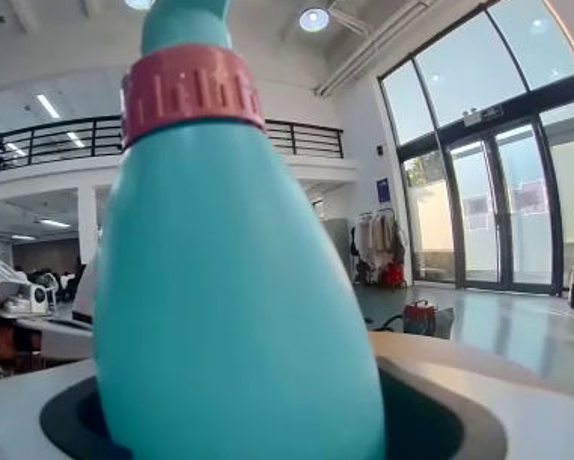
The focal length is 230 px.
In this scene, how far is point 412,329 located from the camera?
68.70 inches

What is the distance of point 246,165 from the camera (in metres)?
0.14

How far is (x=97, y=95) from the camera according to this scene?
4380 mm

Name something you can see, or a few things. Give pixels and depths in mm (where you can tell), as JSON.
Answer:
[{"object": "ribbed pink collar", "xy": [177, 97], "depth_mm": 139}, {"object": "spray bottle", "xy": [243, 358]}]

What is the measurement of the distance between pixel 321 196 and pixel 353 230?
5.150 ft

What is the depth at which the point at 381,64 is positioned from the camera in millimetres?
3858

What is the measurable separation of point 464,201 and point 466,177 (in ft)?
1.21

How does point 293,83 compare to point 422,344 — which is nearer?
point 422,344

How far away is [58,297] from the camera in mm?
5140

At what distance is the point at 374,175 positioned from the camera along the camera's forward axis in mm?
4339

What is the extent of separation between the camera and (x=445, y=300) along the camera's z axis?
2816mm

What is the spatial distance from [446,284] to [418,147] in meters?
2.40

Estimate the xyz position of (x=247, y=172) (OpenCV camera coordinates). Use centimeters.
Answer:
(-2.4, -3.6, 14.0)

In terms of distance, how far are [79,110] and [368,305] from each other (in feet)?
26.38

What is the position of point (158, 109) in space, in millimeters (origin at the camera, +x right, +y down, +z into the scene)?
(-88, -86, 137)

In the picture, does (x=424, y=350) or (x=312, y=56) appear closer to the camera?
(x=424, y=350)

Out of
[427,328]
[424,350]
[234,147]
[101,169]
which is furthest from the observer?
[101,169]

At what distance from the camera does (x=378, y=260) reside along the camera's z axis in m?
3.99
